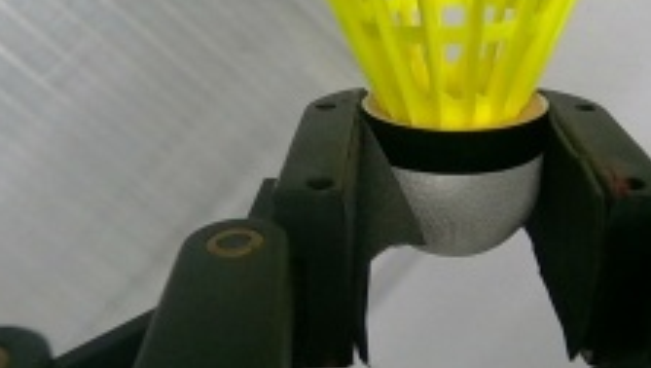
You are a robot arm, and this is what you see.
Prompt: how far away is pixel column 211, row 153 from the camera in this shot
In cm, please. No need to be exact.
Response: 21 cm.

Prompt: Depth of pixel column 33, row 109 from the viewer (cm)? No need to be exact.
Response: 20 cm.

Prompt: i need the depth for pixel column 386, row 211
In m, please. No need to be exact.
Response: 0.10 m.

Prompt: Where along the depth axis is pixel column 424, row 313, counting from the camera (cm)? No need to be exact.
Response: 22 cm.

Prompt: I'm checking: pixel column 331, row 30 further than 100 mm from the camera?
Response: Yes.

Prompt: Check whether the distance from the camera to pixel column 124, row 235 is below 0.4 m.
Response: Yes.

